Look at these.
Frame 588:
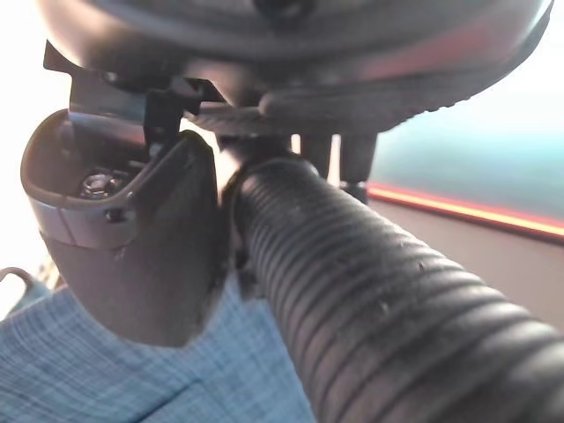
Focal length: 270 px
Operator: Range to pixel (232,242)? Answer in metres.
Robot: 0.087 metres
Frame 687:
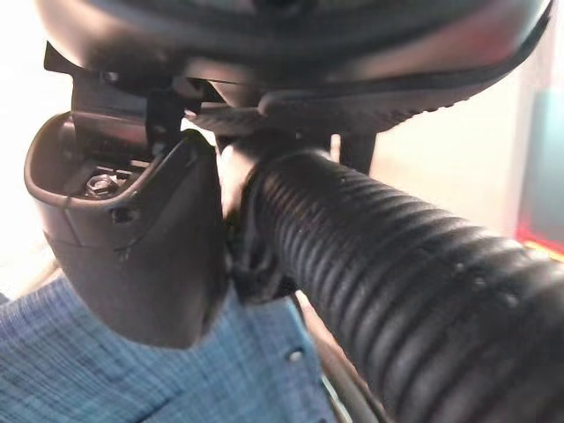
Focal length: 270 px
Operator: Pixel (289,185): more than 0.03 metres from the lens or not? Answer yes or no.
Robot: Yes
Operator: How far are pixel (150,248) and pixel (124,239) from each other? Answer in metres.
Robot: 0.006 metres
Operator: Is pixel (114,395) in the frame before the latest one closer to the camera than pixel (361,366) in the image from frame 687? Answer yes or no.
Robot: No
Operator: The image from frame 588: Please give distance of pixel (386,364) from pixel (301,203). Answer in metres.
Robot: 0.041 metres
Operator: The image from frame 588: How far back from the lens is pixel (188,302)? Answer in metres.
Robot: 0.076 metres
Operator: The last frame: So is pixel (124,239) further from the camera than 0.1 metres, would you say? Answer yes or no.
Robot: No
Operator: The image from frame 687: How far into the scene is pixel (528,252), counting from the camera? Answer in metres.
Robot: 0.052 metres
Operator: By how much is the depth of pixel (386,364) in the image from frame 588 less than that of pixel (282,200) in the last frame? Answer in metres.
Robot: 0.035 metres
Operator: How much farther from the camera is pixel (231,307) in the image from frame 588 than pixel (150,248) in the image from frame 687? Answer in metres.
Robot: 0.052 metres
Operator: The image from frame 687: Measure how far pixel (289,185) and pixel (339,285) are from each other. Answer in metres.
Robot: 0.033 metres
